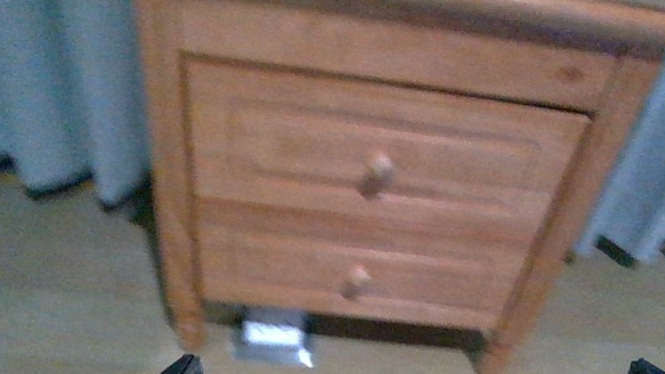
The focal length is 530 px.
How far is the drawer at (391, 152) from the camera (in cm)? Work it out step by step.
Real span ≈ 36.0 cm
Edges: (190, 127), (562, 175)
Span in pixels = √((562 − 190)² + (175 − 127)²) = 375 px
Distance = focal length × real span ÷ span in pixels = 530 × 36.0 ÷ 375 = 50.9 cm
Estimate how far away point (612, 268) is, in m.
1.002
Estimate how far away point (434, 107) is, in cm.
47.8
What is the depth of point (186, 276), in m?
0.609
